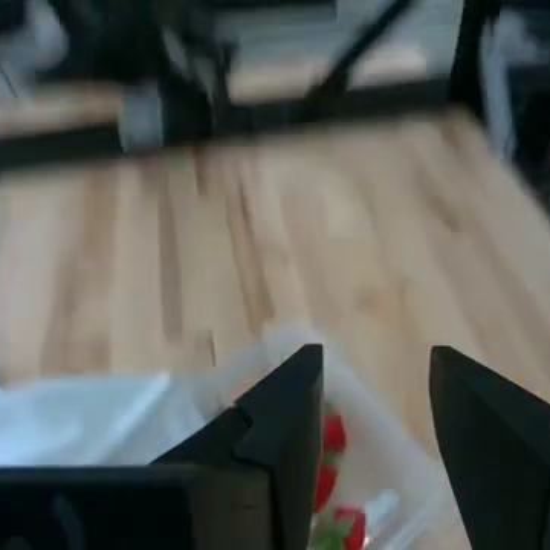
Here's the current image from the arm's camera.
Q: Does the tupperware located at (352, 457) lie closer than 370 mm to the tips of the claw? Return a boolean.
A: true
